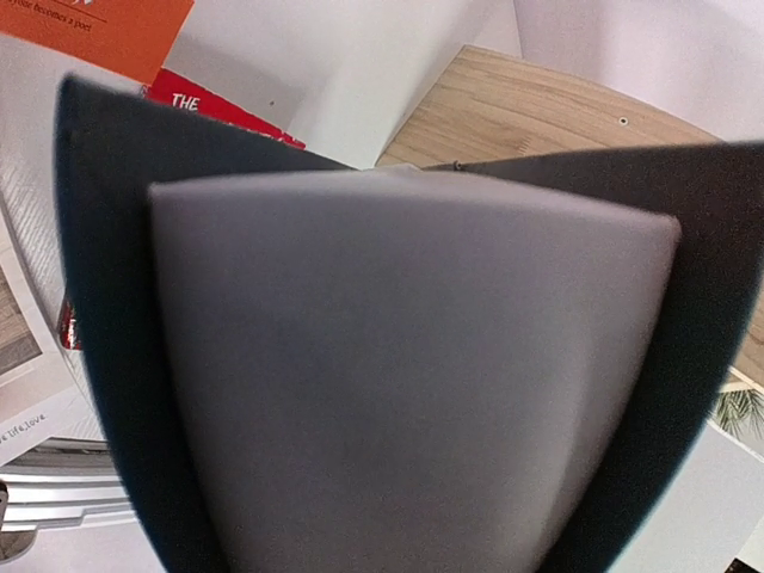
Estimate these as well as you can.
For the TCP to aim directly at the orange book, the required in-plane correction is 120 mm left and 132 mm up.
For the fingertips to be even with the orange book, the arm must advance 124 mm.
